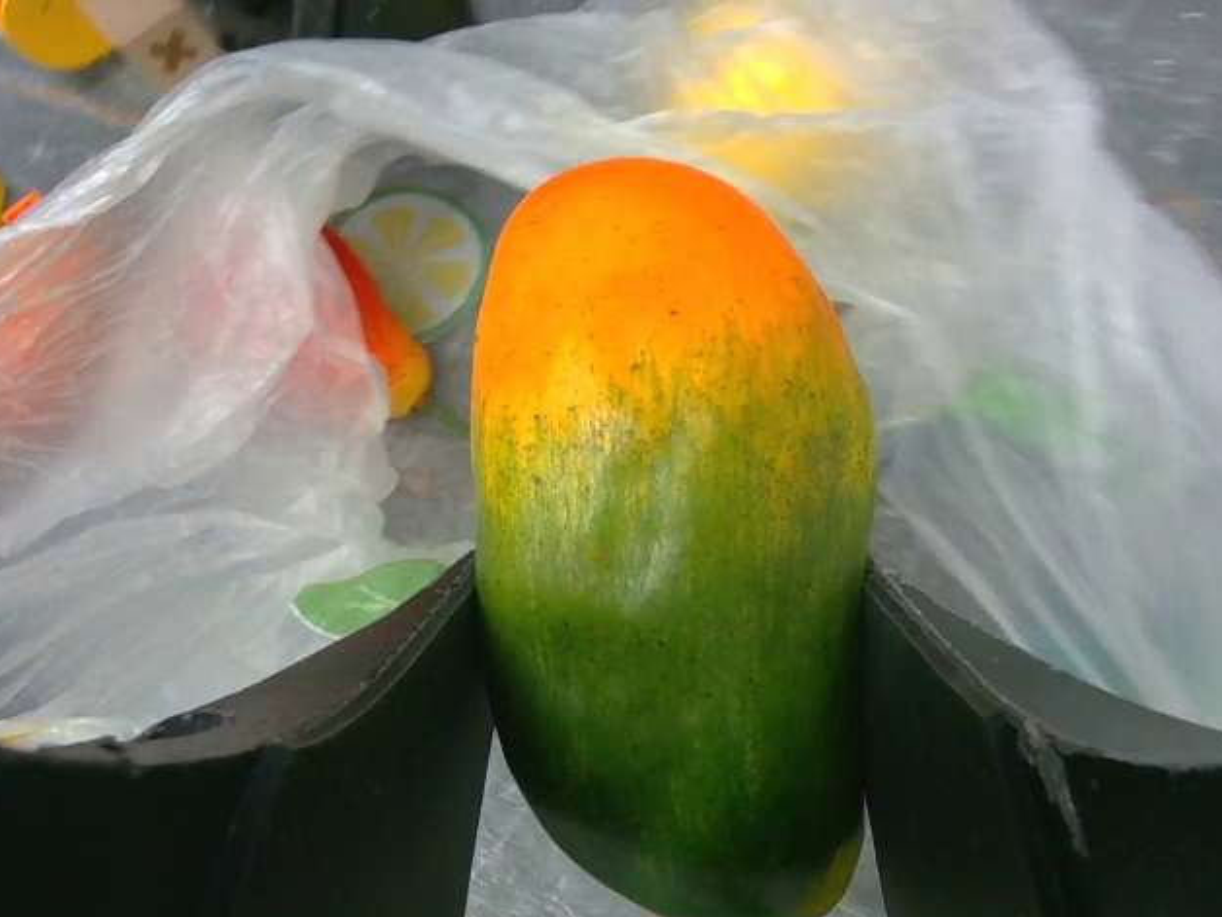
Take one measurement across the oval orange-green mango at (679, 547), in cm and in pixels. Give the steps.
True size ~ 5.5 cm
Opposite edges: (477, 547), (868, 547)
Size in pixels = 868 - 477 = 391 px
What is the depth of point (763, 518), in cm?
10.7
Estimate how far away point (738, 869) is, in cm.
11.1
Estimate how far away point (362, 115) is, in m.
0.172
